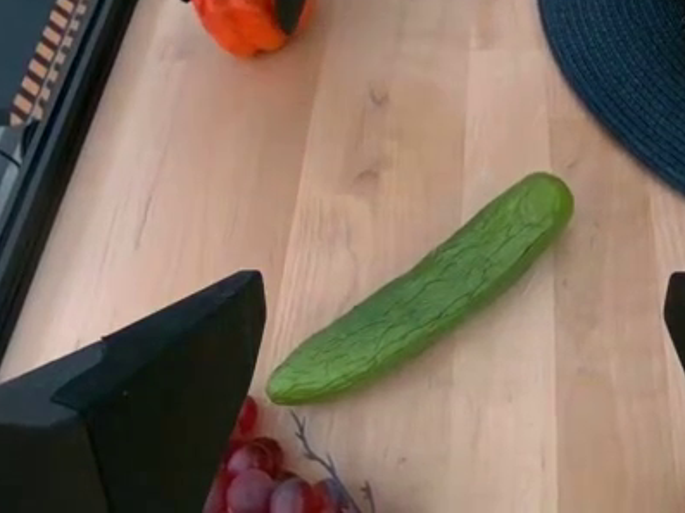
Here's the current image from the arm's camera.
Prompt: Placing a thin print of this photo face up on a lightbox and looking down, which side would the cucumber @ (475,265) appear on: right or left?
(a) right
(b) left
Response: (a)

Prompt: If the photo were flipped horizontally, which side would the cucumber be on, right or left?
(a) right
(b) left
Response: (b)

